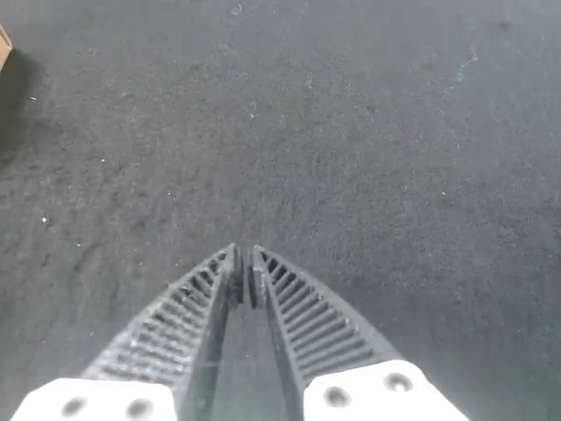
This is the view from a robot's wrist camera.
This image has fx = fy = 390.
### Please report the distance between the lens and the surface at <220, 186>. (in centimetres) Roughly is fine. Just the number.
22

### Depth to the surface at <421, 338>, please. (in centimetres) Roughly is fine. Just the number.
19

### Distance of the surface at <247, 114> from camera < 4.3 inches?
No

